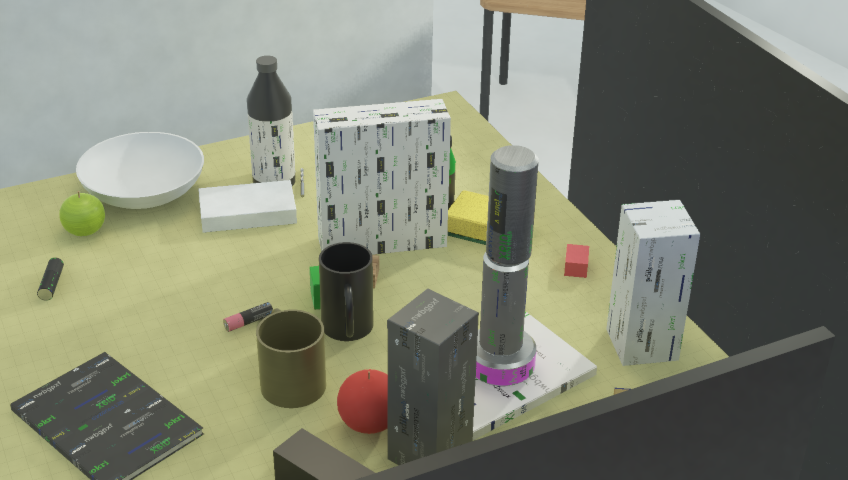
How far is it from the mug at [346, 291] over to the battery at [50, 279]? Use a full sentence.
The vector from the mug at [346, 291] to the battery at [50, 279] has a length of 0.42 m.
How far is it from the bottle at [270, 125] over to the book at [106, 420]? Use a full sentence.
The vector from the bottle at [270, 125] to the book at [106, 420] has a length of 0.54 m.
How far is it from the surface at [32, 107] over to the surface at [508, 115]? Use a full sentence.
The vector from the surface at [32, 107] to the surface at [508, 115] has a length of 2.13 m.
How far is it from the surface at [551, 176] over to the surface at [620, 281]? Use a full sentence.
The vector from the surface at [551, 176] to the surface at [620, 281] has a length of 2.08 m.
